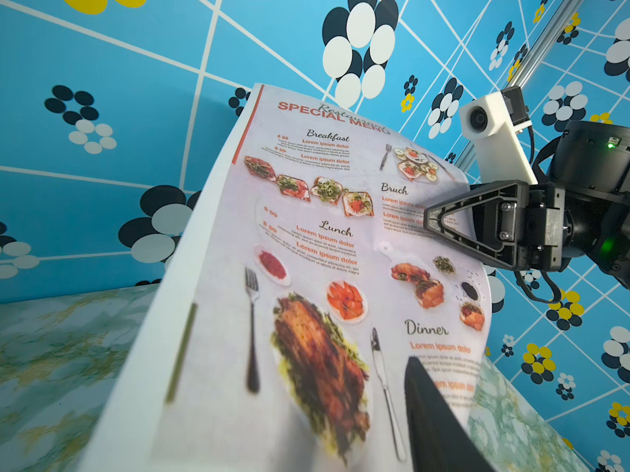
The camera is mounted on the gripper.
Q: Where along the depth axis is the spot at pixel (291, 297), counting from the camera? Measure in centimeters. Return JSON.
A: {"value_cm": 14.3}
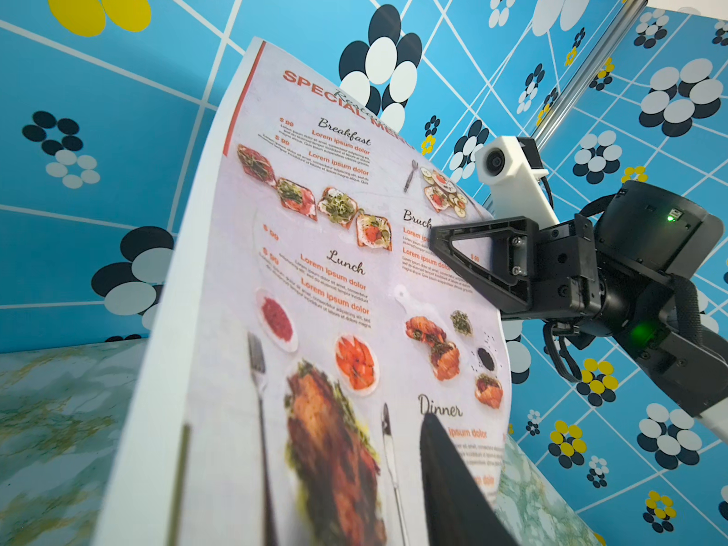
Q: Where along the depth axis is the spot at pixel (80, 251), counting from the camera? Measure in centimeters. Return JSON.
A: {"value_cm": 34.6}
